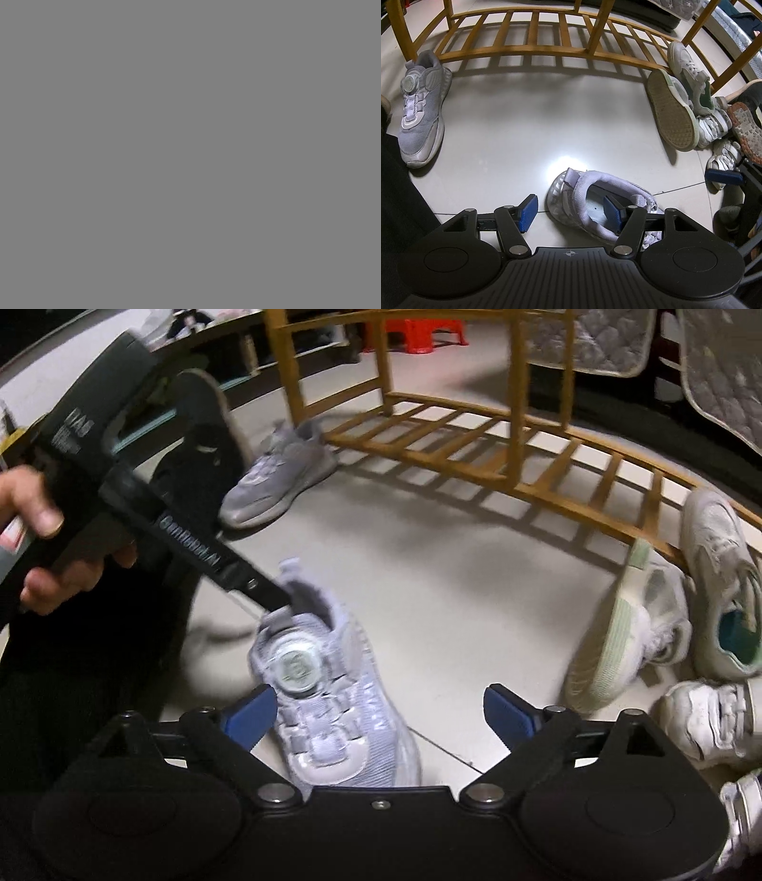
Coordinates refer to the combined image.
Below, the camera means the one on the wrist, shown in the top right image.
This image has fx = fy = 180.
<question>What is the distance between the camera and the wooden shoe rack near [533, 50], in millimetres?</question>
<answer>275 millimetres</answer>
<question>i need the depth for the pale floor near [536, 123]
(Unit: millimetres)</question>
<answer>278 millimetres</answer>
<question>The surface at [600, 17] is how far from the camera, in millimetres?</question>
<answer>221 millimetres</answer>
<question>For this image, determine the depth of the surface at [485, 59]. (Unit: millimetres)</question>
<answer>311 millimetres</answer>
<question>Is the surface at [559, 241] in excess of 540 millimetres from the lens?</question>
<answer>no</answer>
